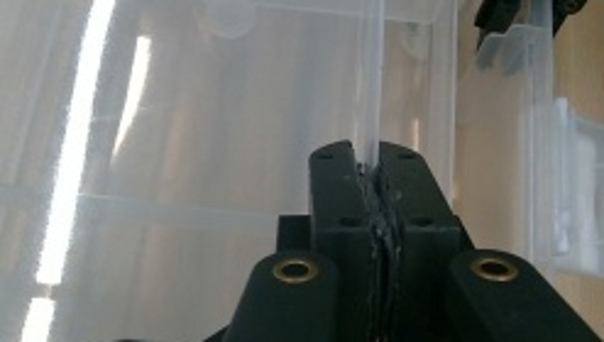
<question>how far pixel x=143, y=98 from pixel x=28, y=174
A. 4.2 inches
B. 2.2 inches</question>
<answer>B. 2.2 inches</answer>
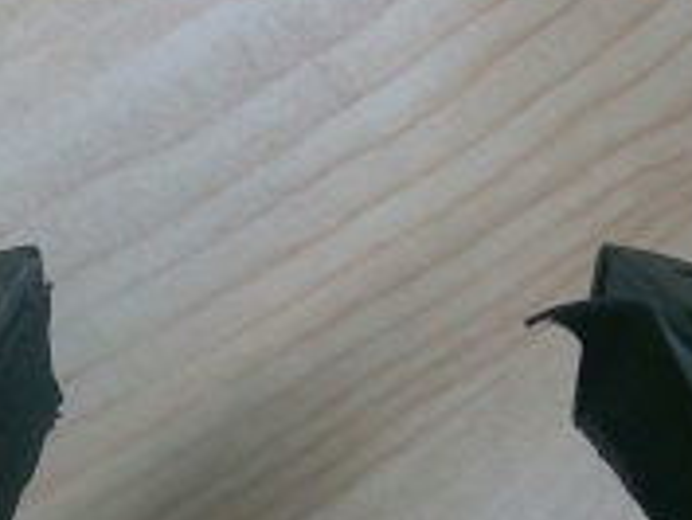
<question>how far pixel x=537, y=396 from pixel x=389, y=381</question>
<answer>1.0 inches</answer>
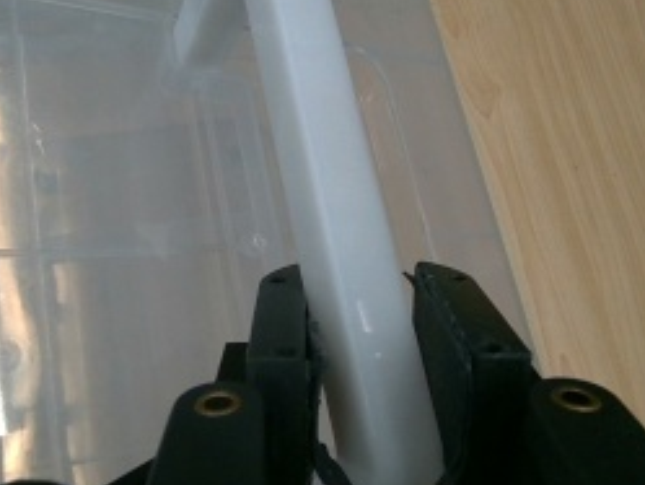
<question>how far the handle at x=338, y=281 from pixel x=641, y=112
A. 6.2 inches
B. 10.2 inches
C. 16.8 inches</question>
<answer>C. 16.8 inches</answer>
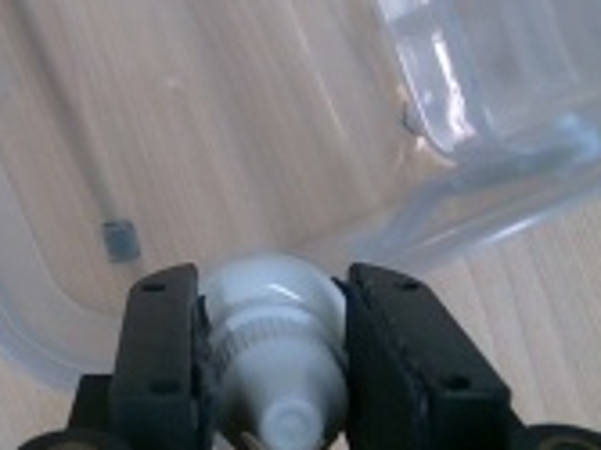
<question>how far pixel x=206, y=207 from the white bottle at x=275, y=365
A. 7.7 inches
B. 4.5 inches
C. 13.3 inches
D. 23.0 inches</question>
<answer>A. 7.7 inches</answer>
